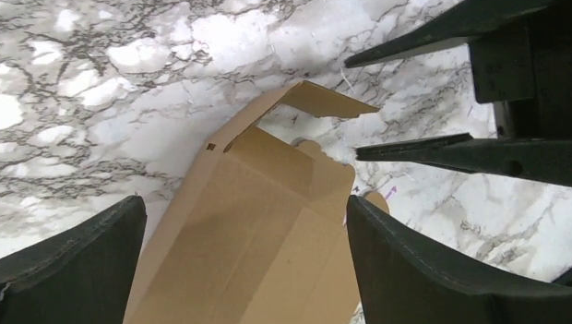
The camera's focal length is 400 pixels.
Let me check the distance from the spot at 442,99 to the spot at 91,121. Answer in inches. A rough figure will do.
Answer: roughly 12 inches
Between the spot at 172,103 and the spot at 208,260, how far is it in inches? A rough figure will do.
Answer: roughly 5 inches
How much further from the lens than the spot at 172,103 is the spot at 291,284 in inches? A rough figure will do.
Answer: roughly 2 inches
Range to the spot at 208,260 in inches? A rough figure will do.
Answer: roughly 8 inches
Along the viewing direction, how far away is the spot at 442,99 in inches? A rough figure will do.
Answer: roughly 15 inches
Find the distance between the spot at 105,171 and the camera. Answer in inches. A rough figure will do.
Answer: roughly 10 inches
